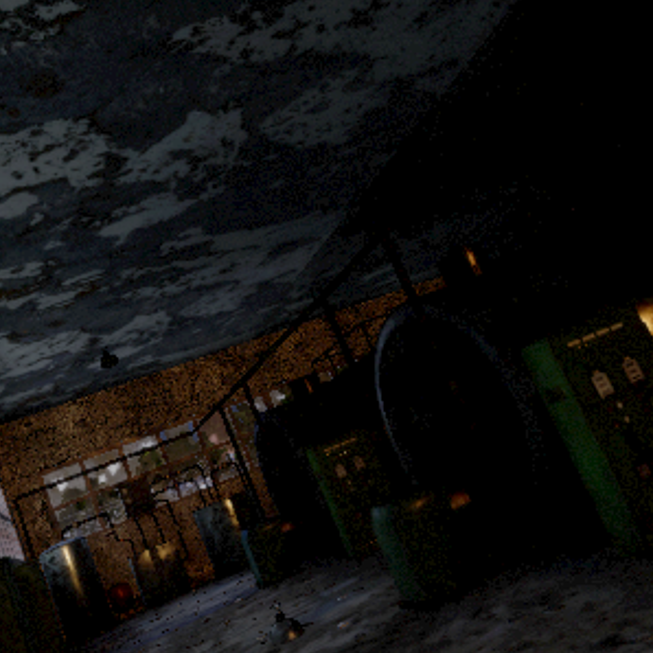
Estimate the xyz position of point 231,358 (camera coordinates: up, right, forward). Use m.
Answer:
(-1.12, -3.46, 24.30)

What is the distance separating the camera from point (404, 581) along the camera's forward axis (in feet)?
29.7

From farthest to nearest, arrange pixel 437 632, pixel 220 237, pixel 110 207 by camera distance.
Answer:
pixel 220 237 > pixel 110 207 > pixel 437 632

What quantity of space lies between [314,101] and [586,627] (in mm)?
7526

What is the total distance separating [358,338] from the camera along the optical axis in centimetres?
2626

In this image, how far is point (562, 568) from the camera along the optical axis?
27.1ft

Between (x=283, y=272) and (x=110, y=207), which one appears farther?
(x=283, y=272)

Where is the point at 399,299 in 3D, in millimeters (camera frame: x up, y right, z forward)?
(1029, 2637, 27403)

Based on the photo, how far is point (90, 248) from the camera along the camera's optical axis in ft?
38.2

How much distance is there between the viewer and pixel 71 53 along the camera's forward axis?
702 cm

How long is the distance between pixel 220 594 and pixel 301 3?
14.1 m

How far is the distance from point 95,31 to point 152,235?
220 inches

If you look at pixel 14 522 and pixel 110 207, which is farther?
pixel 14 522

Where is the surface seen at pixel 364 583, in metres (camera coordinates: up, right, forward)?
(-4.29, 0.57, 11.68)

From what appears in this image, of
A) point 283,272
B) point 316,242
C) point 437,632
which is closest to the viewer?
point 437,632

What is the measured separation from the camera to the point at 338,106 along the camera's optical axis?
1078 centimetres

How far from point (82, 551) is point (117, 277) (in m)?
10.2

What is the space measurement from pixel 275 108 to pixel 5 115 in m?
3.84

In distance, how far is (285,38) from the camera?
8.51 m

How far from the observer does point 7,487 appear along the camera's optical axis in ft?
67.2

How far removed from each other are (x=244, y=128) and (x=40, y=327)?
697cm

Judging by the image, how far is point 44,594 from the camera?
13.5 metres
